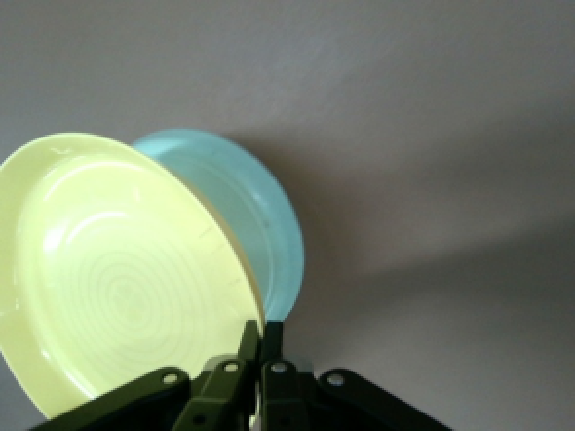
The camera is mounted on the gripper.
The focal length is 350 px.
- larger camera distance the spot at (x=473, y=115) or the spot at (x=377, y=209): the spot at (x=377, y=209)
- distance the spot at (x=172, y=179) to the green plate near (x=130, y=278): 7.4cm
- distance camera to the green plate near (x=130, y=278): 19.6cm
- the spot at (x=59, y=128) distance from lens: 28.2cm
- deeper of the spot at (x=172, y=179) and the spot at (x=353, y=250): the spot at (x=353, y=250)
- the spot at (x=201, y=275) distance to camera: 17.6cm
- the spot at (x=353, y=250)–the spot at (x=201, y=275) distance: 10.6cm
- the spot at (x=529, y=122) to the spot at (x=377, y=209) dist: 9.4cm
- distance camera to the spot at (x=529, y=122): 18.6cm
